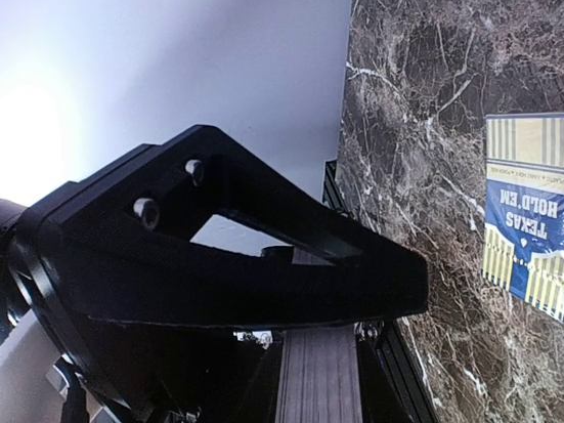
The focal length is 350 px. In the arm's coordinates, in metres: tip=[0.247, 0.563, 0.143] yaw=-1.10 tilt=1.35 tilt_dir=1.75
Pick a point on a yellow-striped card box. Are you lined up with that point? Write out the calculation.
Yellow-striped card box: pixel (543, 213)
Going straight down, the gripper lands at: (319, 355)
Offset right in the picture ≈ -0.021 m (as if seen from straight overhead; perspective puts the point's pixel right of the landing spot)
Offset up in the picture ≈ 0.029 m
Picture right, in the arm's axes = (cos(yaw), sin(yaw)) = (cos(-1.10), sin(-1.10)) = (0.454, -0.891)
Picture up, in the arm's axes = (-sin(yaw), cos(yaw)) = (0.891, 0.454)
Move = offset right × picture right + offset up × picture up = -0.021 × (0.454, -0.891) + 0.029 × (0.891, 0.454) = (0.016, 0.032) m
New position = tip + move = (0.247, 0.563) + (0.016, 0.032) = (0.263, 0.595) m
Distance to move = √(0.016² + 0.032²) = 0.036 m
Lined up (within 0.02 m)? 0.036 ≥ 0.02, so no
